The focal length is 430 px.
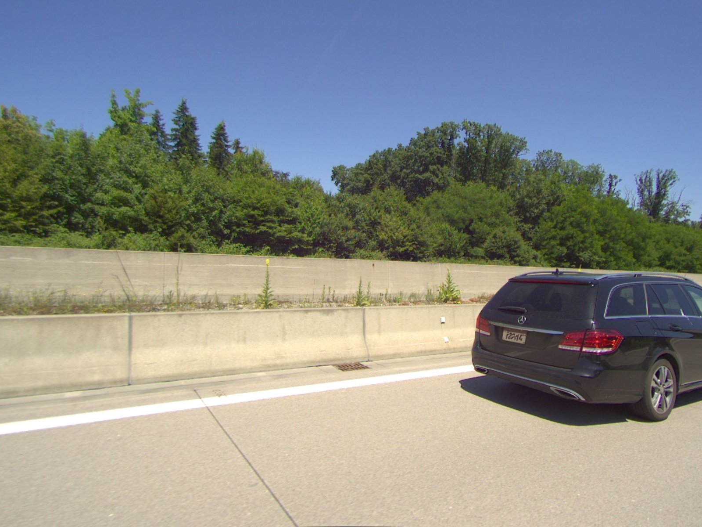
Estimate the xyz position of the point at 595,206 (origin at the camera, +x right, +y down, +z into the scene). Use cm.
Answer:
(3080, -691, 5457)

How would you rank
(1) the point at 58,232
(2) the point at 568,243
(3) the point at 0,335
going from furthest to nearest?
(2) the point at 568,243
(1) the point at 58,232
(3) the point at 0,335

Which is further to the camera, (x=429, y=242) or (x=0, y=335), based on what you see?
(x=429, y=242)

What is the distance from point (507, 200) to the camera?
2043 inches

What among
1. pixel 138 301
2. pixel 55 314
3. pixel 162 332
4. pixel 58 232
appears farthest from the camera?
pixel 58 232

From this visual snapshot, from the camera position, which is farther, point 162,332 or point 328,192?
point 328,192

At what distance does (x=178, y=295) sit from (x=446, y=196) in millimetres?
52764

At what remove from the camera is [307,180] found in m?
37.7

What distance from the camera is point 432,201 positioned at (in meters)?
63.0

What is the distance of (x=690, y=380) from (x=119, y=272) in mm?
8357

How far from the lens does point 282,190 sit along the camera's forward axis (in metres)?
34.1

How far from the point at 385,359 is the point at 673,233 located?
3314 inches

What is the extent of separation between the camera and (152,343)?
558 cm

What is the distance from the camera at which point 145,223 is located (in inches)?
1053

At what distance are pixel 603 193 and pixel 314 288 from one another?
64.5 m

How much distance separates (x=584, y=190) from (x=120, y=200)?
51978mm

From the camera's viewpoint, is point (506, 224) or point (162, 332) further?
point (506, 224)

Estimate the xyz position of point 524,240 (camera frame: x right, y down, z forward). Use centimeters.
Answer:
(1888, -237, 4706)

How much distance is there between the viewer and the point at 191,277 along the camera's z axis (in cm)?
805

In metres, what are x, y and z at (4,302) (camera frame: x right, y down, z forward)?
(-5.04, 0.55, 6.29)

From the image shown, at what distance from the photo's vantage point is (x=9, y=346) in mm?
4858

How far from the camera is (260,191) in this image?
31.9 metres

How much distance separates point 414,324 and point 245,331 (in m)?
3.74
